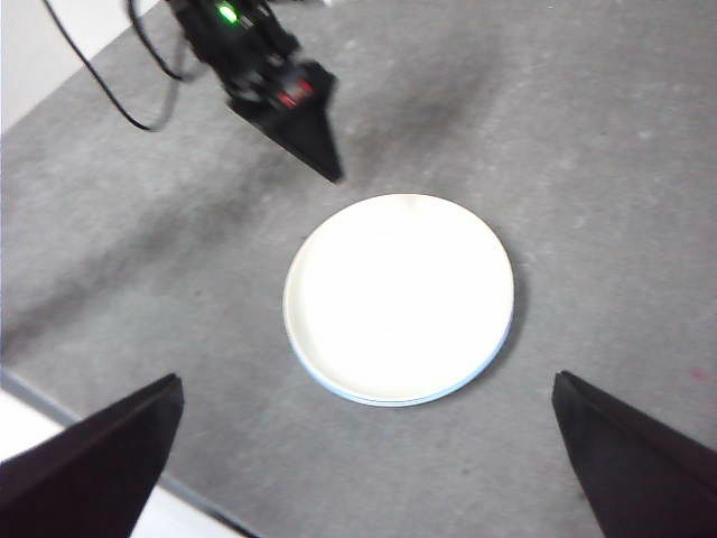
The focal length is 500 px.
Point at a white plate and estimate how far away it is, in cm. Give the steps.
Position in the image: (399, 286)
Edges: (283, 299), (512, 299)
Span in the image = 512 − 283 = 229 px
Actual span ≈ 20.5 cm
Depth = focal length × actual span ÷ span in the image = 500 × 20.5 ÷ 229 = 44.8 cm
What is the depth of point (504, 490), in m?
0.370
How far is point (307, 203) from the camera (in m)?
0.562
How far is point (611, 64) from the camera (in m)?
0.601
